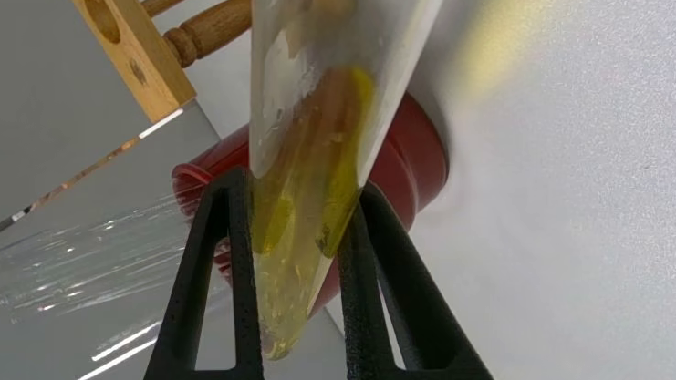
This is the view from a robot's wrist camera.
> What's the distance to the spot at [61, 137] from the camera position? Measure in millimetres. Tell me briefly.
It's roughly 375mm from the lens.
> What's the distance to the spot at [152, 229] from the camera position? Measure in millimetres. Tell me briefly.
It's roughly 402mm from the lens.
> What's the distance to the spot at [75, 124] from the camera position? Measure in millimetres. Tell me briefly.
It's roughly 379mm from the lens.
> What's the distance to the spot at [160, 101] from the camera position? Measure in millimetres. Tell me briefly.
It's roughly 202mm from the lens.
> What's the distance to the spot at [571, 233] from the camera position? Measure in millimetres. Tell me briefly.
It's roughly 225mm from the lens.
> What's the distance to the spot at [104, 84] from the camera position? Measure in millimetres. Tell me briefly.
It's roughly 388mm from the lens.
